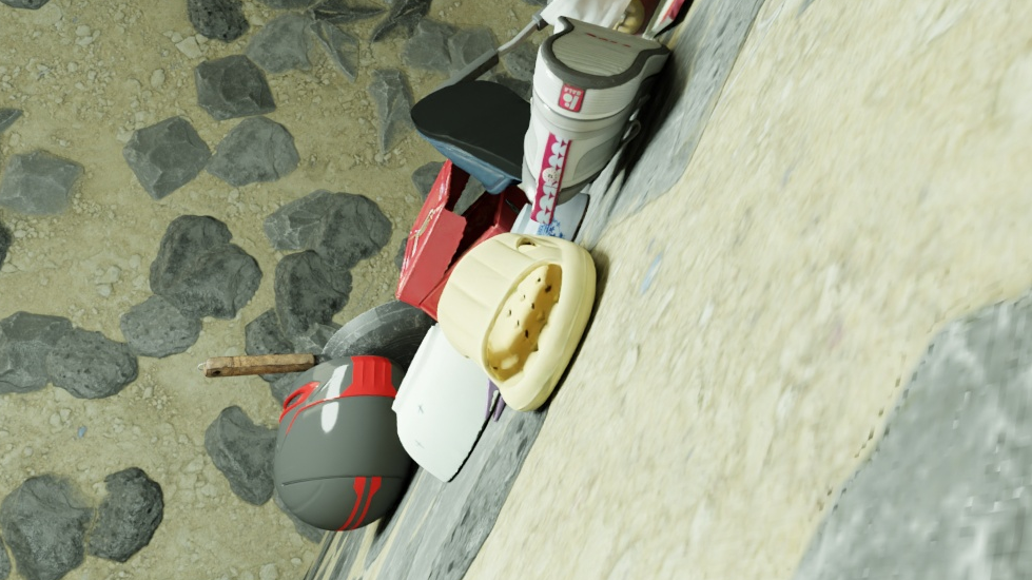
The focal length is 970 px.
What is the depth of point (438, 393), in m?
0.818
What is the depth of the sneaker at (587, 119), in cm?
77.8
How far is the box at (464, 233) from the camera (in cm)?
99.3
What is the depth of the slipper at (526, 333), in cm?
69.3
